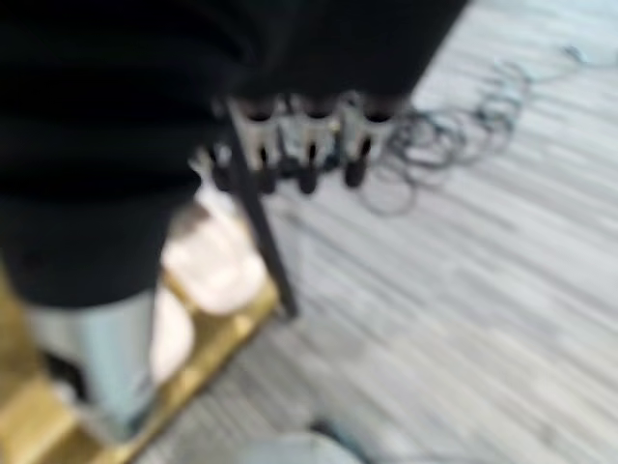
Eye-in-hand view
does the spot at (x=353, y=143) sit further than 3 inches away from the lens
yes

does the spot at (x=356, y=214) sit further than 13 inches away from the lens
yes

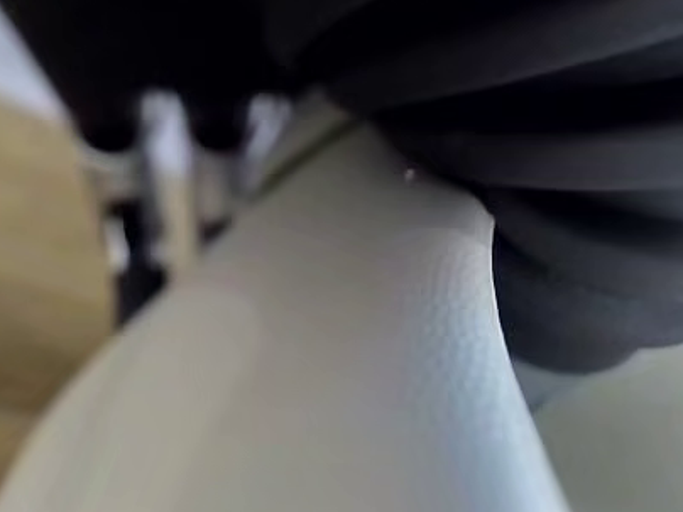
does the spot at (x=445, y=95) sit further than 5 inches away from the lens
no

does the spot at (x=281, y=462) sit further than 1.6 inches away from the lens
yes

